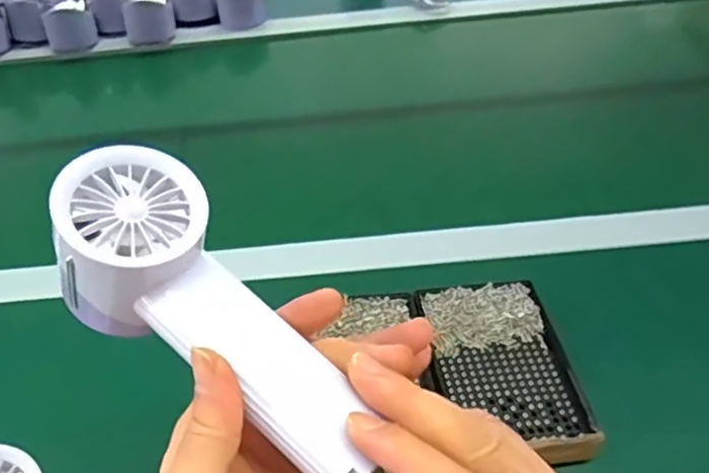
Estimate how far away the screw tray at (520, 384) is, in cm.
44.3
